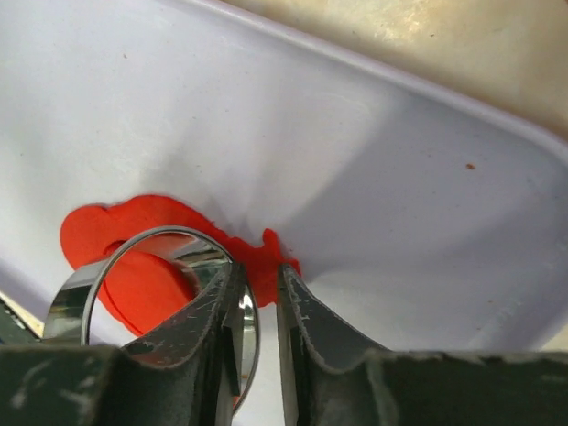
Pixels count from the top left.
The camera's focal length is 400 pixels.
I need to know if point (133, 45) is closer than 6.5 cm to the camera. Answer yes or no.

No.

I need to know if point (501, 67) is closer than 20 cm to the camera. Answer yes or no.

Yes.

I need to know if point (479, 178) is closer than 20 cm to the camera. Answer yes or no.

Yes.

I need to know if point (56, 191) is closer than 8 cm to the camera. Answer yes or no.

No.

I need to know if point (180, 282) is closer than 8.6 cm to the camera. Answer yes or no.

No.

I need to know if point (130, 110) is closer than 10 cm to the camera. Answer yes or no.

No.

